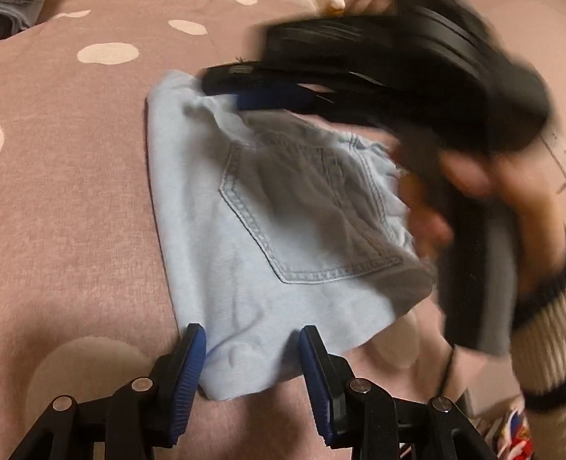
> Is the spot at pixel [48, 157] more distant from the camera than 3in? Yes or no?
Yes.
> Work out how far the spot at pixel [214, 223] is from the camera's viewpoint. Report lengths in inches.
5.6in.
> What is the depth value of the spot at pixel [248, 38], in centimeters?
41.7cm.
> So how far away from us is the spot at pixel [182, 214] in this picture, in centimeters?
14.1cm.
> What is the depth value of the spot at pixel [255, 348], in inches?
4.5in.
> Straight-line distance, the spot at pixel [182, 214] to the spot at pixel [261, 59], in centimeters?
8.7cm.
